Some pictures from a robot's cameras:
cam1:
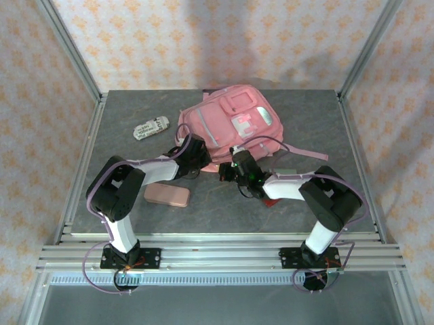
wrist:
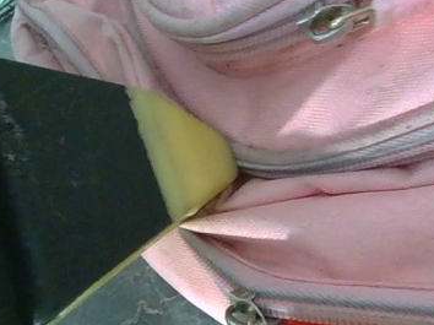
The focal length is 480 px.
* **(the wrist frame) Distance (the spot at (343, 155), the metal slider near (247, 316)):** 1.9 inches.
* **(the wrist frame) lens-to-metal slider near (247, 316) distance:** 4.7 inches.
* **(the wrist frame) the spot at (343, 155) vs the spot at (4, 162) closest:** The spot at (4, 162).
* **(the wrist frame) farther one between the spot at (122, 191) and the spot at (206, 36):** The spot at (206, 36).
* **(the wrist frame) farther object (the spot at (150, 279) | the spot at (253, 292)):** The spot at (150, 279).
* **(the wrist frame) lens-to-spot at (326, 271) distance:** 4.7 inches.
